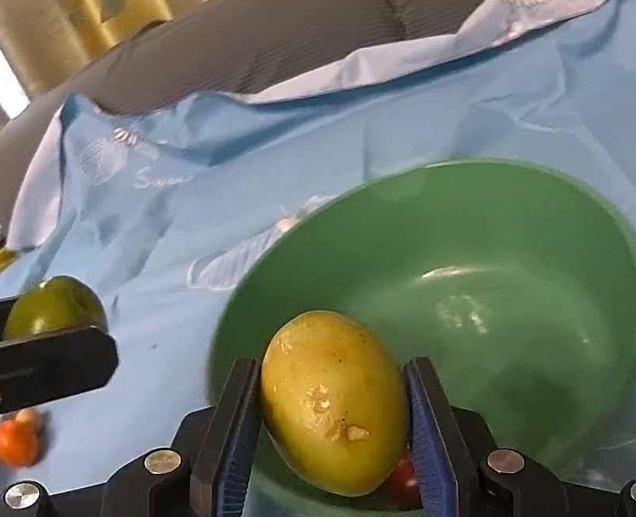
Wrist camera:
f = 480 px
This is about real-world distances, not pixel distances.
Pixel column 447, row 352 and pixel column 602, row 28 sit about 0.406 metres from each other.
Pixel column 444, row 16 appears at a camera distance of 0.528 metres.
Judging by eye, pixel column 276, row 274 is 0.279 metres from the camera.
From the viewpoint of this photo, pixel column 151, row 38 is 0.652 metres away.
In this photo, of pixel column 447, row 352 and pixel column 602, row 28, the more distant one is pixel column 602, row 28.
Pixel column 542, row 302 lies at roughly 0.249 metres from the camera.
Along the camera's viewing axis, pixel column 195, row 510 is 0.071 metres out.
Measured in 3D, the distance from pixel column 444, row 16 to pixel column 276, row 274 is 0.432 metres.
